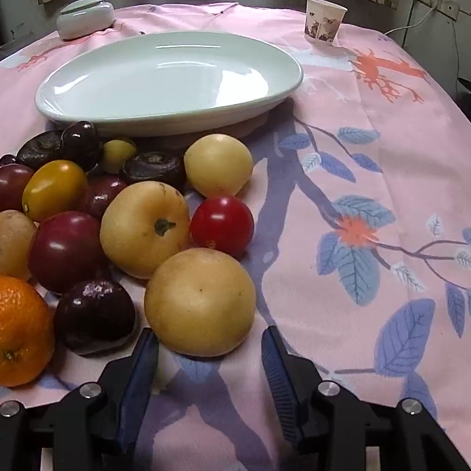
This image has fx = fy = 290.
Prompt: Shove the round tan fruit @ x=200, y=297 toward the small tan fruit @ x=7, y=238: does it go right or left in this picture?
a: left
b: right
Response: a: left

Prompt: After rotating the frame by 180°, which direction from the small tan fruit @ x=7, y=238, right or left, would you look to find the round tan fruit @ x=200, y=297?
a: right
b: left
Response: b: left

